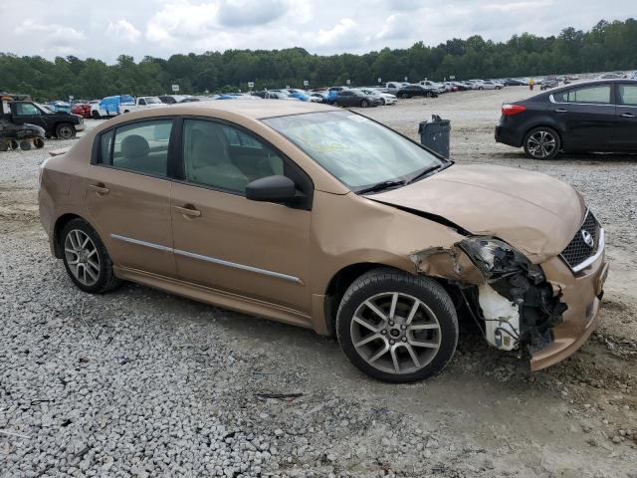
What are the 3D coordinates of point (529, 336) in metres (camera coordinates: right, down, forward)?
(1.18, 0.55, 3.19)

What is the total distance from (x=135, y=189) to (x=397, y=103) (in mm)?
48950

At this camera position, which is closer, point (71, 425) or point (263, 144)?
point (71, 425)

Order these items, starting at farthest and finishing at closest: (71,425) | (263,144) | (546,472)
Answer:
(263,144), (71,425), (546,472)

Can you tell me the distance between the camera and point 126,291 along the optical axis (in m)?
5.17

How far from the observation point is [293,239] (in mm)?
3596

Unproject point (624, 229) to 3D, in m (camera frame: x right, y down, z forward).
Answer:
(3.38, -0.10, 6.27)

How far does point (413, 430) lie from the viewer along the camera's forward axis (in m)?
3.03

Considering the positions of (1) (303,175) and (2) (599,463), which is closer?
(2) (599,463)

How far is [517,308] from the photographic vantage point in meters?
3.09

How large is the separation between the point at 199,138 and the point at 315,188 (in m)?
1.14

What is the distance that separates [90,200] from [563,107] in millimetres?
9190

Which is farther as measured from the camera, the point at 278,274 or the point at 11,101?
the point at 11,101

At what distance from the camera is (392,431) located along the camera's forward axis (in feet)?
9.93

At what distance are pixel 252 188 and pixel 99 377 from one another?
1.60 m

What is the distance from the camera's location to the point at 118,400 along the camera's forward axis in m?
3.42

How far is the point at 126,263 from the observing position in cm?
465

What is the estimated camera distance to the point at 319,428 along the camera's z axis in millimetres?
3092

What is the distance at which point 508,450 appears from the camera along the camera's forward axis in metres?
2.83

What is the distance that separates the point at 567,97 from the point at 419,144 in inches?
295

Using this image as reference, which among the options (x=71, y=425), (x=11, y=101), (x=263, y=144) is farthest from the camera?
(x=11, y=101)

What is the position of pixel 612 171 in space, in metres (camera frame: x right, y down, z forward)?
(5.02, -1.15, 9.68)

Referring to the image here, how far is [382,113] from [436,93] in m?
24.9
